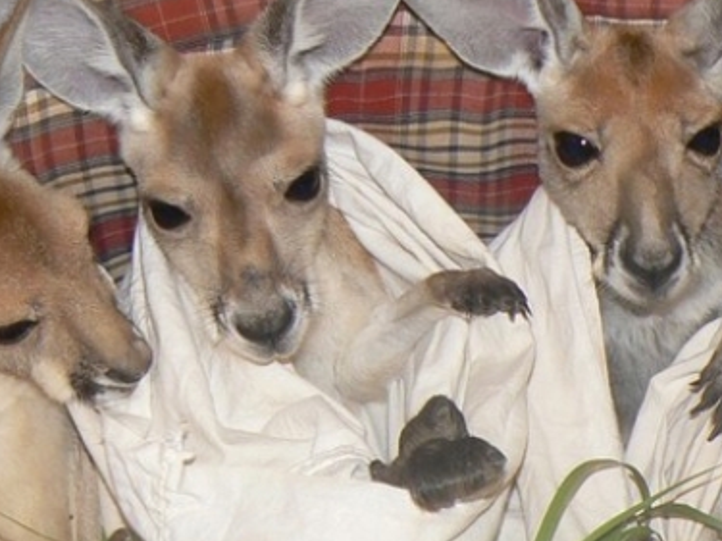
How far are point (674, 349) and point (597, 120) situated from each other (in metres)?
0.34

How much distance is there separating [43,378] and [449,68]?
643 mm

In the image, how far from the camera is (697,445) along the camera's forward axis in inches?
97.1

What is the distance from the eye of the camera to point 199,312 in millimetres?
2415

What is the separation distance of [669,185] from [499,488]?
413 millimetres

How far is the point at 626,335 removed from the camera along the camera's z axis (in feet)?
8.31

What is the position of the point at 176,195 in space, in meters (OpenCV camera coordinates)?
(-0.21, -0.09, 2.36)

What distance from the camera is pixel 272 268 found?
2340 millimetres

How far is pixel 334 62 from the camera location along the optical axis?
96.9 inches

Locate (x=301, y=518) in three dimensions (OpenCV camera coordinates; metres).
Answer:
(-0.07, 0.27, 2.23)

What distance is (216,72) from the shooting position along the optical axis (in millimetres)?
2419

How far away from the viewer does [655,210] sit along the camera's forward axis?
7.58 ft

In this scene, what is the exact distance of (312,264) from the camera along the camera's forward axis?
2.45 metres

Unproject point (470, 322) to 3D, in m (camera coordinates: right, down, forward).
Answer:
(0.13, 0.06, 2.41)

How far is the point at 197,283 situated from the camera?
2387 millimetres

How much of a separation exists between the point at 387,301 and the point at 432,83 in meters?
0.28

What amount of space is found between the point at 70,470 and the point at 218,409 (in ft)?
0.69

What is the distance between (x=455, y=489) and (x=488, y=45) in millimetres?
585
